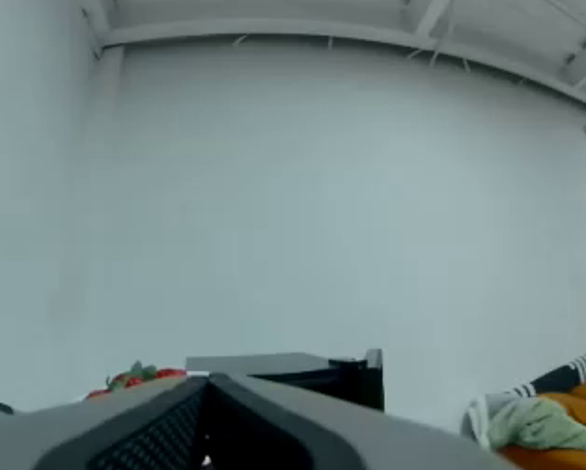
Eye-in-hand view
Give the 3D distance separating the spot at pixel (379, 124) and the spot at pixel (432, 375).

About 1.30m

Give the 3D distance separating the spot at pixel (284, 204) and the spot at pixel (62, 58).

About 1.27m

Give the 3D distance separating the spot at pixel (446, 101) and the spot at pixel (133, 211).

About 2.01m

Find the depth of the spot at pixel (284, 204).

About 1.30m

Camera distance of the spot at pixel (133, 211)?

About 1.12m

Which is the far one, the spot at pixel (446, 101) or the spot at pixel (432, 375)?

The spot at pixel (446, 101)

